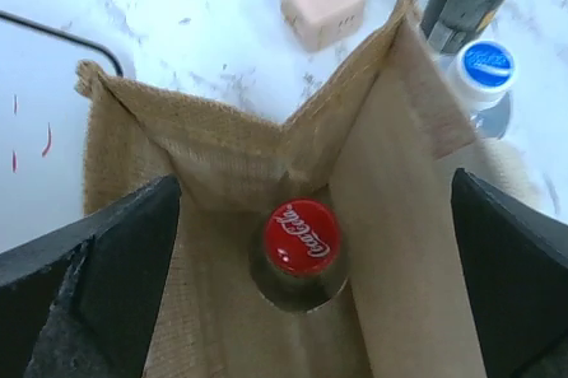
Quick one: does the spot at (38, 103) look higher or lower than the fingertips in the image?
Higher.

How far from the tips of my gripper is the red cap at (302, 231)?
2.8 cm.

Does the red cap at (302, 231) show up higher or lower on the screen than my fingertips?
Lower.

